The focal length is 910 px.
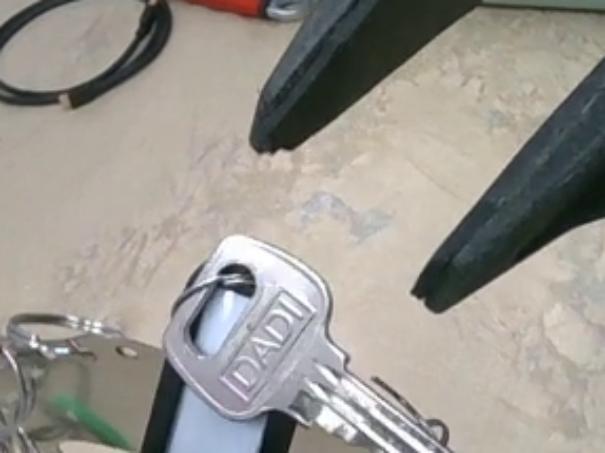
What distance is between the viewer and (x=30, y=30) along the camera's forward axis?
753 mm

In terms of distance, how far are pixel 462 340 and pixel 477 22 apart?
26.8 cm

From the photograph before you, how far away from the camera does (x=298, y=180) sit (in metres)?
0.573

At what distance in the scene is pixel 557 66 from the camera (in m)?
0.600

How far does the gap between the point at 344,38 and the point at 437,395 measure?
0.352 meters

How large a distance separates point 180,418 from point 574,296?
14.89 inches

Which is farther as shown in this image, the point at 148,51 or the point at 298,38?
the point at 148,51

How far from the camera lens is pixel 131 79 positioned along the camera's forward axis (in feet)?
2.230

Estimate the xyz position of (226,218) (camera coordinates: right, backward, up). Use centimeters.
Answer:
(-4.7, -56.2, 0.4)

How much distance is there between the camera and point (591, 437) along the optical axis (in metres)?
0.420

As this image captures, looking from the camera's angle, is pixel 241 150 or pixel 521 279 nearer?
pixel 521 279

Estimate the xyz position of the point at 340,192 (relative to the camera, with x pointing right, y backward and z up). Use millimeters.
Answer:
(22, -558, 19)

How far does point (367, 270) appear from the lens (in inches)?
20.20

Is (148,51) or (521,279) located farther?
(148,51)

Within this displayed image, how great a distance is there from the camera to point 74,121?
0.659 metres

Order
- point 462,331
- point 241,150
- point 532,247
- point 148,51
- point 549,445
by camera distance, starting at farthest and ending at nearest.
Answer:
point 148,51, point 241,150, point 462,331, point 549,445, point 532,247

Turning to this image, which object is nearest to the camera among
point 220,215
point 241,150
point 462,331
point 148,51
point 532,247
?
point 532,247

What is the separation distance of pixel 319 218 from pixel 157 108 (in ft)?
0.560

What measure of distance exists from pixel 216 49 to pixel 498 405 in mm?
363

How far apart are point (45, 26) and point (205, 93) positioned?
0.189 metres

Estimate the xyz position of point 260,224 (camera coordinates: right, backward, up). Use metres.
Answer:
(-0.026, -0.553, 0.000)

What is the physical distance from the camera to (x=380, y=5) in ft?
0.399

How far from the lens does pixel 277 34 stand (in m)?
0.683
